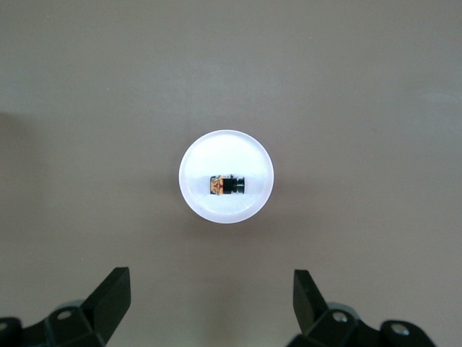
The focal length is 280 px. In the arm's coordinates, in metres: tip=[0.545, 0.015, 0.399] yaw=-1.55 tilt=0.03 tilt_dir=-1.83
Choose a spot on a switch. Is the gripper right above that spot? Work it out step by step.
Switch: pixel (226, 185)
Where the gripper would land: (219, 181)
Offset right in the image ≈ 0.013 m
Offset up in the image ≈ -0.007 m
Image right, in the arm's axes = (cos(yaw), sin(yaw)) = (cos(-1.55), sin(-1.55)) = (0.021, -1.000)
Image up, in the arm's axes = (-sin(yaw), cos(yaw)) = (1.000, 0.021)
Move = offset right × image right + offset up × image up = 0.013 × (0.021, -1.000) + (-0.007) × (1.000, 0.021) = (-0.007, -0.013) m
New position = tip + move = (0.545, 0.015) + (-0.007, -0.013) = (0.538, 0.002) m
Distance to move = √((-0.007)² + (-0.013)²) = 0.015 m
Lined up (within 0.02 m)? 0.015 < 0.02, so yes
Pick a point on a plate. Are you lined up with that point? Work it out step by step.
Plate: pixel (227, 147)
Where the gripper would land: (219, 181)
Offset right in the image ≈ 0.017 m
Offset up in the image ≈ 0.064 m
Image right, in the arm's axes = (cos(yaw), sin(yaw)) = (cos(-1.55), sin(-1.55)) = (0.021, -1.000)
Image up, in the arm's axes = (-sin(yaw), cos(yaw)) = (1.000, 0.021)
Move = offset right × image right + offset up × image up = 0.017 × (0.021, -1.000) + 0.064 × (1.000, 0.021) = (0.064, -0.016) m
New position = tip + move = (0.545, 0.015) + (0.064, -0.016) = (0.609, -0.001) m
Distance to move = √(0.064² + (-0.016)²) = 0.066 m
Lined up (within 0.02 m)? 0.066 ≥ 0.02, so no
